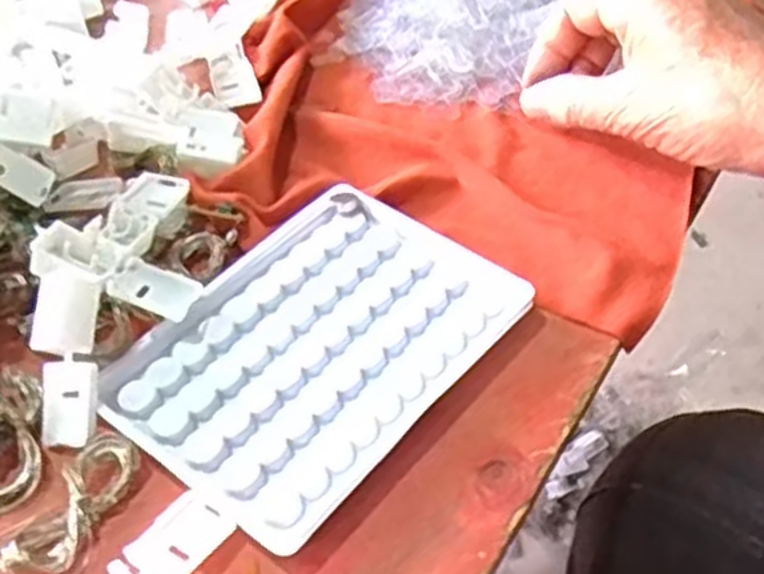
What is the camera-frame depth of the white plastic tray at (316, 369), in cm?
31.2
